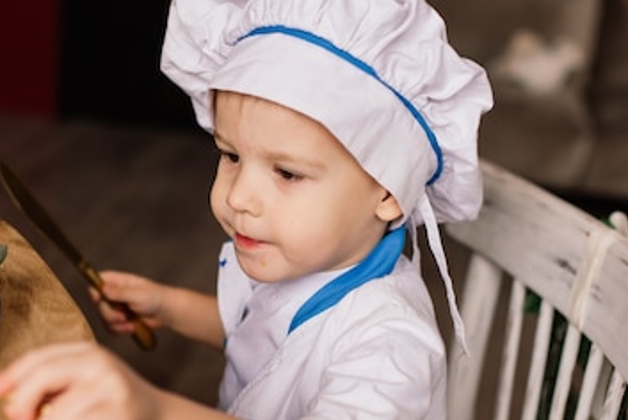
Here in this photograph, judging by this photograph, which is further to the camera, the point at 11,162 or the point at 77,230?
the point at 11,162

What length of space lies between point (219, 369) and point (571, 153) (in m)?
1.70

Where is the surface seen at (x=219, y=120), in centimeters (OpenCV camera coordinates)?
(-8, -8, 92)

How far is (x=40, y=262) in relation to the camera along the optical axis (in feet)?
3.17

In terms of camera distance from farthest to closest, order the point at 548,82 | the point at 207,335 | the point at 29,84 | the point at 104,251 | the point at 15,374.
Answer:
the point at 29,84, the point at 548,82, the point at 104,251, the point at 207,335, the point at 15,374

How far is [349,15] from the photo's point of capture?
0.85 meters

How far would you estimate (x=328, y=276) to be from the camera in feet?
3.15

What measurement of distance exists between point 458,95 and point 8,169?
1.32 feet

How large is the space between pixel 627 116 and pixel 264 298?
3.15m

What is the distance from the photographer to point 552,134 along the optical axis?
3.75m

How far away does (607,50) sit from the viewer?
437cm

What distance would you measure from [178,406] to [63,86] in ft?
14.5

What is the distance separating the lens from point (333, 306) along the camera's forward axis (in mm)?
922

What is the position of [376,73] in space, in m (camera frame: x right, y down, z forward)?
(0.05, -0.11, 0.87)

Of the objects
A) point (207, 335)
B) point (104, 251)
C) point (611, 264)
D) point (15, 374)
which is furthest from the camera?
point (104, 251)

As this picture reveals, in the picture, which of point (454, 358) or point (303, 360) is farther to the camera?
point (454, 358)

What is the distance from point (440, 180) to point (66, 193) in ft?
9.96

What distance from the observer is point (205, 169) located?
438cm

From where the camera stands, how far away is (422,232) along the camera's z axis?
97.0 inches

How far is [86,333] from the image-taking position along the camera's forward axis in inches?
32.9

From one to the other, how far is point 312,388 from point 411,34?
307 millimetres

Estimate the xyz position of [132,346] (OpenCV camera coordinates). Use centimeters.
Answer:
(-45, 34, 264)

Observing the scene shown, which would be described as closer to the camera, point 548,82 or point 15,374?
point 15,374
